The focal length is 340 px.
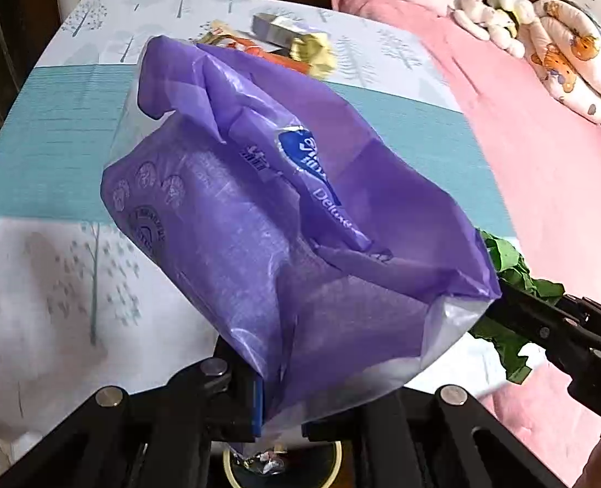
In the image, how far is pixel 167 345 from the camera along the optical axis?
23.2 cm

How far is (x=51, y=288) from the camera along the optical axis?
0.218 metres

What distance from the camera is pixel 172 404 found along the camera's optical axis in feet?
0.223

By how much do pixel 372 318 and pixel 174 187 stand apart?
0.200ft

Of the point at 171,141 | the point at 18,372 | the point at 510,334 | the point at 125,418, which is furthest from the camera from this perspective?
the point at 18,372

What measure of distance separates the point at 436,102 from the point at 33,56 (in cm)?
91.3

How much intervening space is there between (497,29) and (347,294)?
1.608 metres

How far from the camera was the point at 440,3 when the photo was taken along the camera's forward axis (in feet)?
3.292

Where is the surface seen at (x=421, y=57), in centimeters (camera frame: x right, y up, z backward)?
(23.1, 33.6, -52.7)

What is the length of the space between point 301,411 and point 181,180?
0.068m

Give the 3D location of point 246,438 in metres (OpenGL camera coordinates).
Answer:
(-0.012, -0.047, -0.071)

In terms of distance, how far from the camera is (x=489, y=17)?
106.2 centimetres

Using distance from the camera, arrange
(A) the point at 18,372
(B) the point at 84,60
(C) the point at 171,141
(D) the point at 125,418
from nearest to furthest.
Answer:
(D) the point at 125,418
(C) the point at 171,141
(A) the point at 18,372
(B) the point at 84,60

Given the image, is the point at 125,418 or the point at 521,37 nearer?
the point at 125,418

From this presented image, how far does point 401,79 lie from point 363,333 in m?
0.495

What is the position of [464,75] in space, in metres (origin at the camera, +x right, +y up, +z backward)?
(0.494, 0.479, -0.821)

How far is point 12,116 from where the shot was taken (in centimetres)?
25.8

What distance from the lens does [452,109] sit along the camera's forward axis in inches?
18.62

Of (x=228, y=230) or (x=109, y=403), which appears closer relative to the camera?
(x=109, y=403)

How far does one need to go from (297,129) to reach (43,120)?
1.126 ft

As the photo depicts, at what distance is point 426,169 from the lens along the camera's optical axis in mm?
388

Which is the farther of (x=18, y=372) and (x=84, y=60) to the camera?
(x=84, y=60)

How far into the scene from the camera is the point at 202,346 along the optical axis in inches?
9.46
